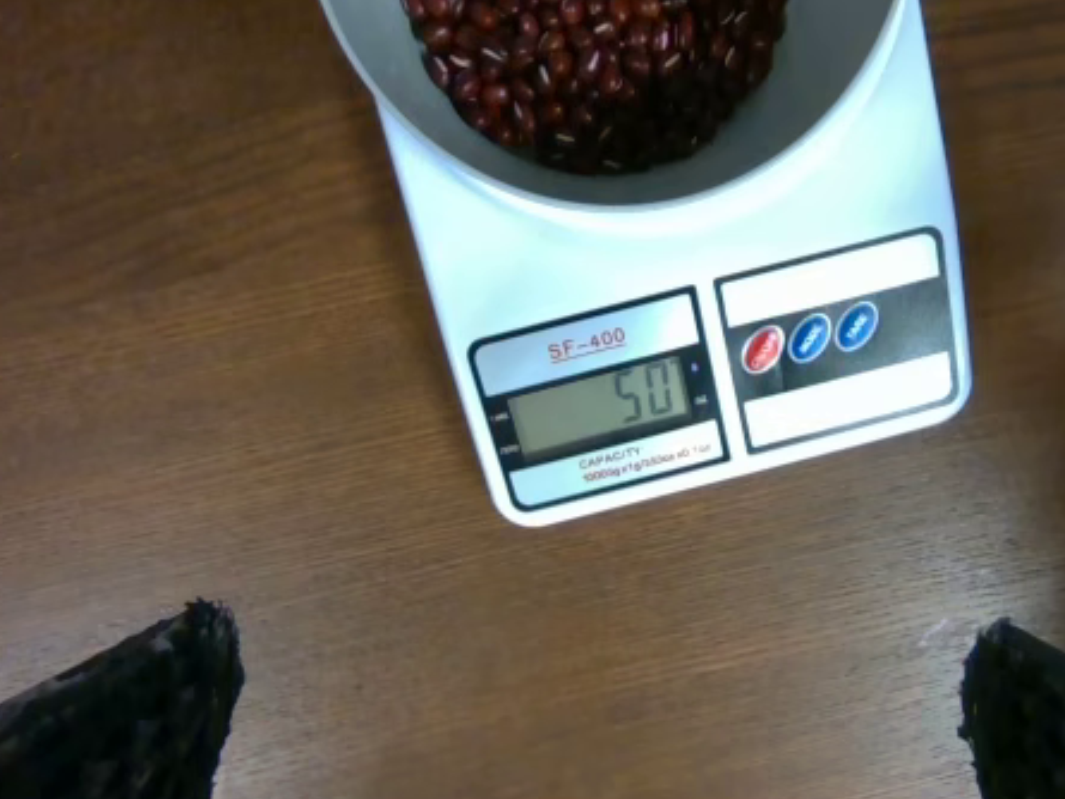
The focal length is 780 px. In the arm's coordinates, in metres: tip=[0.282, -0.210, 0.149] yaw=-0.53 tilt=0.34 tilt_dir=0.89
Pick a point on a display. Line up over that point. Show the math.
Display: pixel (633, 398)
Where the gripper would land: (587, 443)
Error right in the picture ≈ 0.014 m
Error up in the picture ≈ 0.014 m
Picture right, in the arm's axes = (cos(yaw), sin(yaw)) = (cos(-0.53), sin(-0.53)) = (0.863, -0.506)
Picture up, in the arm's axes = (-sin(yaw), cos(yaw)) = (0.506, 0.863)
Move = error right · picture right + error up · picture up = 0.014 · (0.863, -0.506) + 0.014 · (0.506, 0.863) = (0.019, 0.005) m
New position = tip + move = (0.282, -0.210) + (0.019, 0.005) = (0.301, -0.205) m
Length of the move = √(0.019² + 0.005²) = 0.01965 m
Lined up to begin with (within 0.02 m)? 0.01965 < 0.02, so yes
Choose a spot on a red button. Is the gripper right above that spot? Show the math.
Red button: pixel (767, 345)
Where the gripper would land: (587, 443)
Error right in the picture ≈ 0.053 m
Error up in the picture ≈ 0.030 m
Picture right, in the arm's axes = (cos(yaw), sin(yaw)) = (cos(-0.53), sin(-0.53)) = (0.863, -0.506)
Picture up, in the arm's axes = (-sin(yaw), cos(yaw)) = (0.506, 0.863)
Move = error right · picture right + error up · picture up = 0.053 · (0.863, -0.506) + 0.030 · (0.506, 0.863) = (0.061, -0.001) m
New position = tip + move = (0.282, -0.210) + (0.061, -0.001) = (0.343, -0.211) m
Length of the move = √(0.061² + (-0.001)²) = 0.061 m
Lined up (within 0.02 m)? 0.061 ≥ 0.02, so no
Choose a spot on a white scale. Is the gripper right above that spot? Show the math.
White scale: pixel (707, 352)
Where the gripper would land: (587, 443)
Error right in the picture ≈ 0.035 m
Error up in the picture ≈ 0.027 m
Picture right, in the arm's axes = (cos(yaw), sin(yaw)) = (cos(-0.53), sin(-0.53)) = (0.863, -0.506)
Picture up, in the arm's axes = (-sin(yaw), cos(yaw)) = (0.506, 0.863)
Move = error right · picture right + error up · picture up = 0.035 · (0.863, -0.506) + 0.027 · (0.506, 0.863) = (0.044, 0.006) m
New position = tip + move = (0.282, -0.210) + (0.044, 0.006) = (0.326, -0.204) m
Length of the move = √(0.044² + 0.006²) = 0.044 m
Lined up (within 0.02 m)? 0.044 ≥ 0.02, so no
